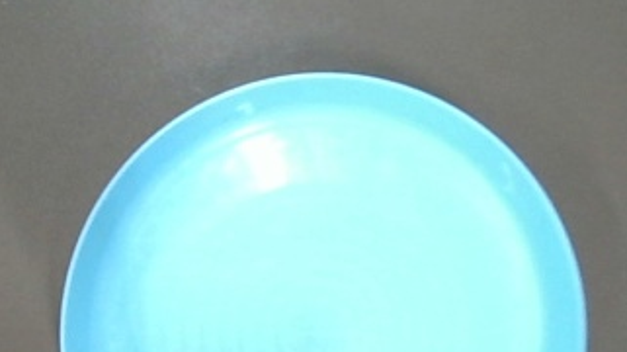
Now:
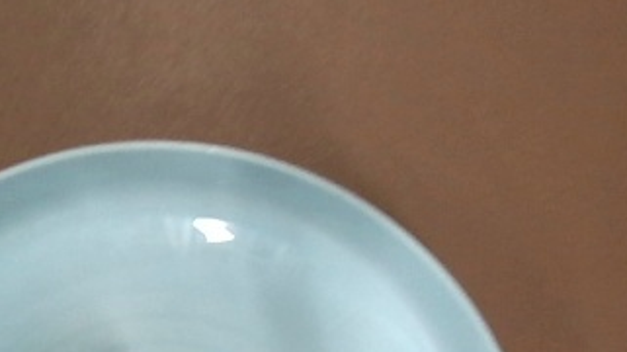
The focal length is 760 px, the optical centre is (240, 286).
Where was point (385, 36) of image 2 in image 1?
out of view
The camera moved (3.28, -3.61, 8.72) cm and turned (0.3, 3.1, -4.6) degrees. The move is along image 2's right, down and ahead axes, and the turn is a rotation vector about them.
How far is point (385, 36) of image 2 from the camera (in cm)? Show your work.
In image 1: out of view, so can't triangulate
Estimated depth: about 19.7 cm
